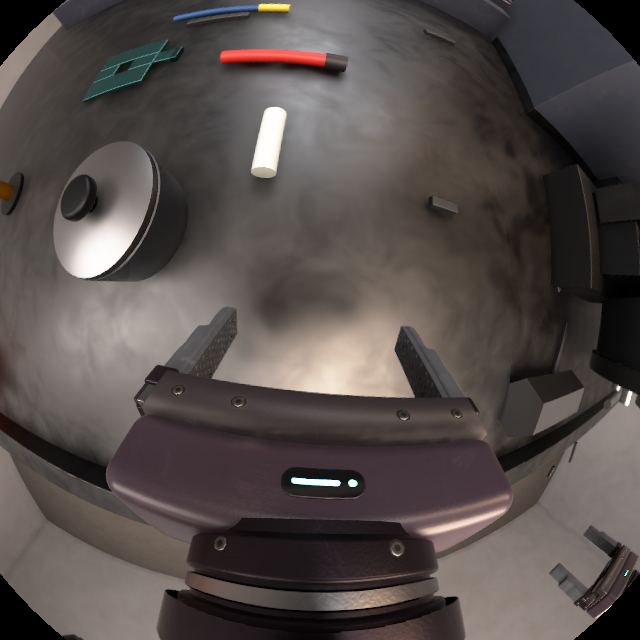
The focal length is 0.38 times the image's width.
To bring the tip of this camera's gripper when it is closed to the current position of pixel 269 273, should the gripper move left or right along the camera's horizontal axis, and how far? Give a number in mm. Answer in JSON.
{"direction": "left", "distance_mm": 42}

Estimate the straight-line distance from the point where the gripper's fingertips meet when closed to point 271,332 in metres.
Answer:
0.061

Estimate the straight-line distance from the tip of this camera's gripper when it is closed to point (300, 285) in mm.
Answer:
60

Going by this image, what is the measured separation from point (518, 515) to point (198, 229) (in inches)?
180.01

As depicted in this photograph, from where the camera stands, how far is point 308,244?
0.206 metres

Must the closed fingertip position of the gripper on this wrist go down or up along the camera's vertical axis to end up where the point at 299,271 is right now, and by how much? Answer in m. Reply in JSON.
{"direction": "up", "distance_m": 0.048}

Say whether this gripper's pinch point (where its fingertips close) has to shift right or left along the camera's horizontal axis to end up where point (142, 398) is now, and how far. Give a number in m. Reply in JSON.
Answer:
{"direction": "left", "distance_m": 0.064}

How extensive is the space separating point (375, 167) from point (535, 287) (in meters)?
0.286

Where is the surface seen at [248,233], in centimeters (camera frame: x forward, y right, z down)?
(19.6, -6.1, -7.4)

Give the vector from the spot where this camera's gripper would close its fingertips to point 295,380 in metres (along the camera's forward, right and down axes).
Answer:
(0.054, -0.021, 0.048)

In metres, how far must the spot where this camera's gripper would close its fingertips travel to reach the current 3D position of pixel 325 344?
0.057

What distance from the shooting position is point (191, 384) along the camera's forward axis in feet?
0.230

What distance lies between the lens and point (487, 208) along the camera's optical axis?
9.14 inches

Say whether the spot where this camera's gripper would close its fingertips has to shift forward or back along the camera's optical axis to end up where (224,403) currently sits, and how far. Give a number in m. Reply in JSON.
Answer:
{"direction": "back", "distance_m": 0.098}

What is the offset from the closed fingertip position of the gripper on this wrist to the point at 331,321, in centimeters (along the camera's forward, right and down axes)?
(5.3, 1.1, -0.5)

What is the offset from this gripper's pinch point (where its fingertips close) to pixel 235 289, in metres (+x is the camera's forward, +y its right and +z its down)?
(0.036, -0.071, -0.032)

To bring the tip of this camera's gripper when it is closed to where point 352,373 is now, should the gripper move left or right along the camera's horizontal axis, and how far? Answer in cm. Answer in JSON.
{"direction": "right", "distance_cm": 3.2}

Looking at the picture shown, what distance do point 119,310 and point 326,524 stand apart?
0.249 m

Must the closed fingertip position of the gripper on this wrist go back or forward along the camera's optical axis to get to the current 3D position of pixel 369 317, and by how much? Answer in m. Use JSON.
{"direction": "forward", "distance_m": 0.059}

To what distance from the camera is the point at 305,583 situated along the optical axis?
22 millimetres
